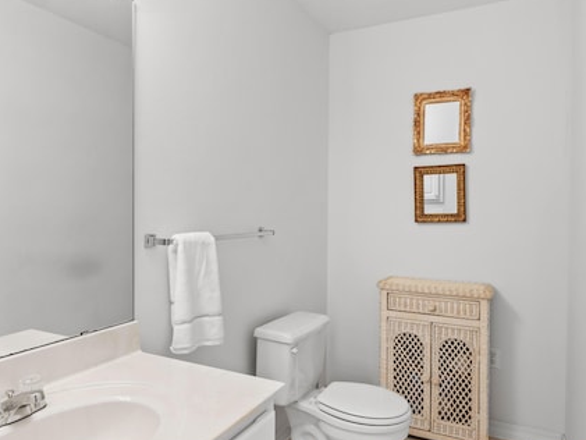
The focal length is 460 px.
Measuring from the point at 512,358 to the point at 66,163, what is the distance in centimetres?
246

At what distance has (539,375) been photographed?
255 cm

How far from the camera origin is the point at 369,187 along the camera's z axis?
290cm

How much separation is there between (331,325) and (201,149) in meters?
1.65

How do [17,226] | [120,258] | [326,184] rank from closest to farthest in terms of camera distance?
[17,226], [120,258], [326,184]

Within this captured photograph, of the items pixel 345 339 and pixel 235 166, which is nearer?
pixel 235 166

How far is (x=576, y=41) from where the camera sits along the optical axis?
7.34 feet

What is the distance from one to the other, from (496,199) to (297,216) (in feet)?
3.66

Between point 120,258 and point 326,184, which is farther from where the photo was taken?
point 326,184

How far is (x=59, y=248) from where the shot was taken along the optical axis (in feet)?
4.21

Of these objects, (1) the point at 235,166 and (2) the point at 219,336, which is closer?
(2) the point at 219,336

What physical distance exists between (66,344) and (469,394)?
6.62ft

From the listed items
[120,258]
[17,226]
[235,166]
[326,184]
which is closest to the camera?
[17,226]

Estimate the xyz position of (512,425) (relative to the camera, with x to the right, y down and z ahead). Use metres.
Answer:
(1.22, 1.14, 2.60)

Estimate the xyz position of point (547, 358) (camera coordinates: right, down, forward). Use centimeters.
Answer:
(137, 75, 252)

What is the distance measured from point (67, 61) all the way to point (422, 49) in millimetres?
2107

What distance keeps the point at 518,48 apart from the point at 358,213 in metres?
1.27

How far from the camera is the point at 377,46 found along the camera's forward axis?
2.87m

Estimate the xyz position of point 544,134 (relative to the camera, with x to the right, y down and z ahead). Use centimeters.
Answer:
(134, -46, 250)

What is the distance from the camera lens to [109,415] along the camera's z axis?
1139 mm

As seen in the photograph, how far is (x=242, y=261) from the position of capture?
210 centimetres

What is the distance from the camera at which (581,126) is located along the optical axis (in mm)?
2057

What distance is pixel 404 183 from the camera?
2.81 meters
